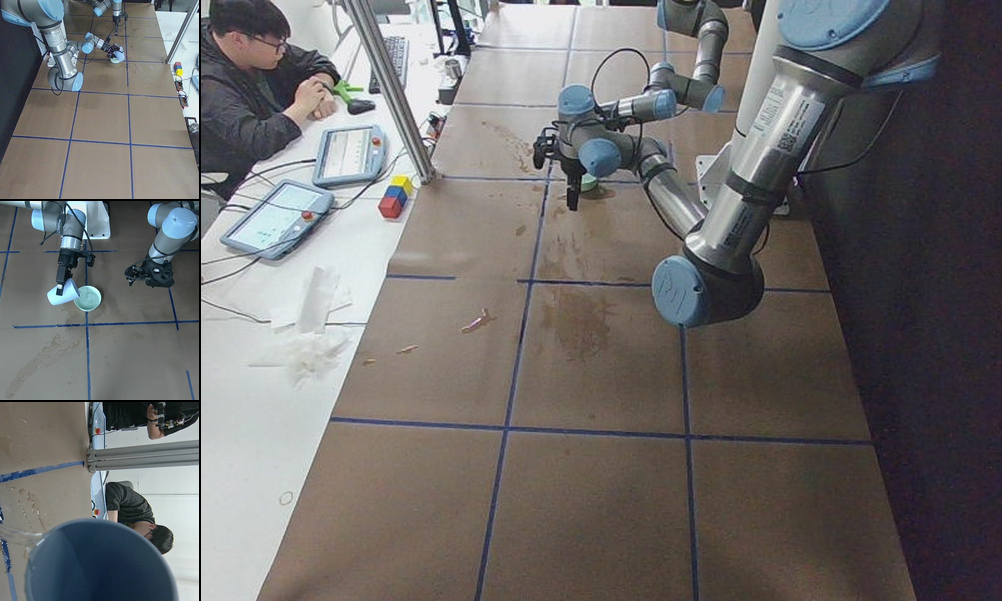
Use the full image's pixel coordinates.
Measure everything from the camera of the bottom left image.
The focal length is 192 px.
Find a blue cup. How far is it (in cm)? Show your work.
Pixel: (104, 568)
Edge pixels: (29, 560), (164, 560)
Size in pixels = 164 − 29 = 135 px
Physical size ≈ 11.3 cm
Depth = focal length × physical size ÷ size in pixels = 192 × 11.3 ÷ 135 = 16.1 cm
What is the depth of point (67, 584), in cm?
17.7
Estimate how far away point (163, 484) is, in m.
2.324
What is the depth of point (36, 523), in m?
0.332
